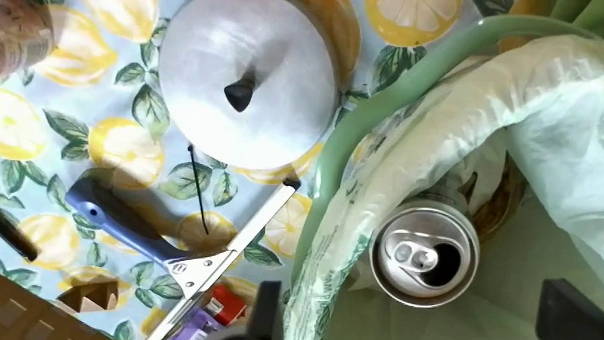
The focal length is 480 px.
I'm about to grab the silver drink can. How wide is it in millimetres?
Roughly 57 millimetres
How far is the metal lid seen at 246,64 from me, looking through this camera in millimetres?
Roughly 391 millimetres
